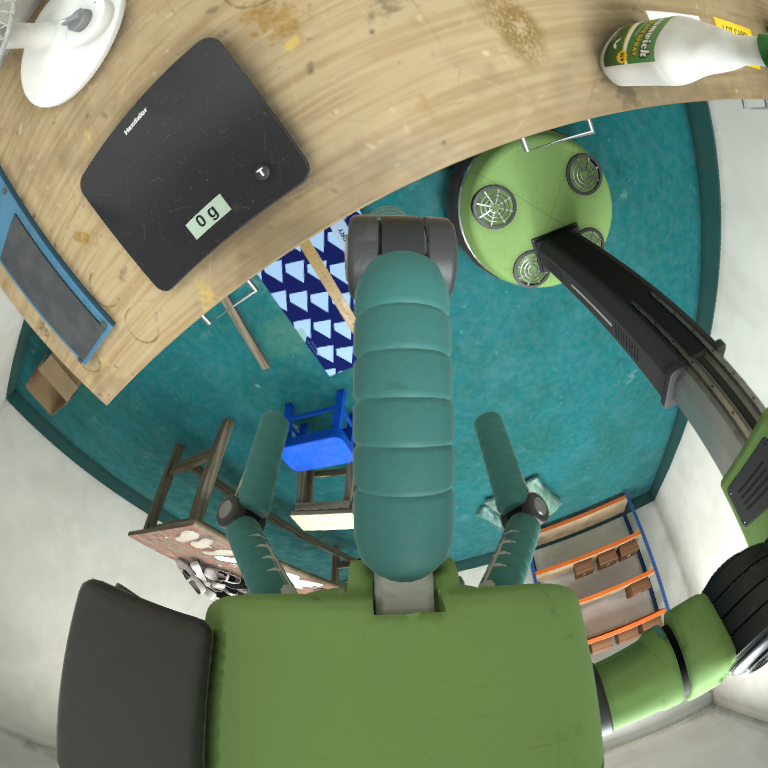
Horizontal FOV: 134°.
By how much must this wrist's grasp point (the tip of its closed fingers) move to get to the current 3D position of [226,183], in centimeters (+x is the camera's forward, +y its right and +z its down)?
(14.9, -17.0, -21.1)

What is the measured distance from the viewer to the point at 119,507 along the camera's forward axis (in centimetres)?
217.9

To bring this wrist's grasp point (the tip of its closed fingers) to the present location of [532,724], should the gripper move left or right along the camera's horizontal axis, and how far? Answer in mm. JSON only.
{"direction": "right", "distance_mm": 18}

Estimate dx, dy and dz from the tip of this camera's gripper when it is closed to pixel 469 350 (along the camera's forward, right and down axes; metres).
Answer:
(1.320, 0.388, -0.147)

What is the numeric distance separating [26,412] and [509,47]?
3.480 metres

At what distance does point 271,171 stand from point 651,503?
4.239 meters

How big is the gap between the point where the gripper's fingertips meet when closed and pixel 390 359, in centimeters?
9.2

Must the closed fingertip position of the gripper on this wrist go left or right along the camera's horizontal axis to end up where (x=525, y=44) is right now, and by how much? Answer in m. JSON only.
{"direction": "right", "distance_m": 0.149}

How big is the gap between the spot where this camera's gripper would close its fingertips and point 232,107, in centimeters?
32.8

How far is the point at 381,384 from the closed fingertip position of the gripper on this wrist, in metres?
0.092

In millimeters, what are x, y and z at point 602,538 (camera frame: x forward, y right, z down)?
(2775, 2404, 1700)

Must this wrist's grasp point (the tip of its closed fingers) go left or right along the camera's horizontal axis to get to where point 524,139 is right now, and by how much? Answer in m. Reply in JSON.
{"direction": "right", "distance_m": 0.194}

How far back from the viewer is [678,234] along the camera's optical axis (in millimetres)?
990

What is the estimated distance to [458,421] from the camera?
1.771 meters

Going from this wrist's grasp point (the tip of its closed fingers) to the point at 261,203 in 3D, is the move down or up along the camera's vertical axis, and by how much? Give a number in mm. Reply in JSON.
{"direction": "up", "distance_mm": 190}

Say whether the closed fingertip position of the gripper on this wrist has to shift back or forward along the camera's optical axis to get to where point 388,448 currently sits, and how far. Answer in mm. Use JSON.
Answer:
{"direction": "back", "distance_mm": 92}

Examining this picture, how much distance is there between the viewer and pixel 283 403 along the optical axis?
1646mm

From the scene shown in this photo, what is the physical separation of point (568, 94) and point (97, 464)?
3.557 m

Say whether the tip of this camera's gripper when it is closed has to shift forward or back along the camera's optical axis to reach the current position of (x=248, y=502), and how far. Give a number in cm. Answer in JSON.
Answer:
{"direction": "back", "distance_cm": 2.2}

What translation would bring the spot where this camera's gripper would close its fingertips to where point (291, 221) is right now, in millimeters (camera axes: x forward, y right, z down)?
(203, -105, -180)
